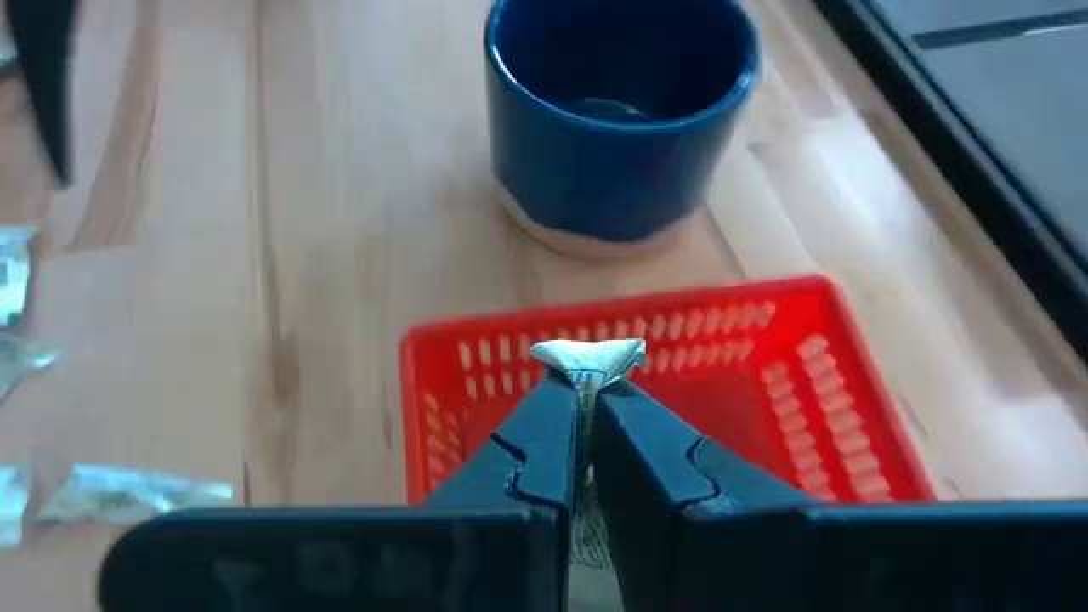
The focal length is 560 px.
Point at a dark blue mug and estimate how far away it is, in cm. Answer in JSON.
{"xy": [621, 75], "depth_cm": 27.4}
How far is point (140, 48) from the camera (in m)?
0.32
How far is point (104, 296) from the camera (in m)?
0.24
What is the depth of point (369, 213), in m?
0.27
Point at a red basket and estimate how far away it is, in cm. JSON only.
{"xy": [757, 368], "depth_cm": 22.8}
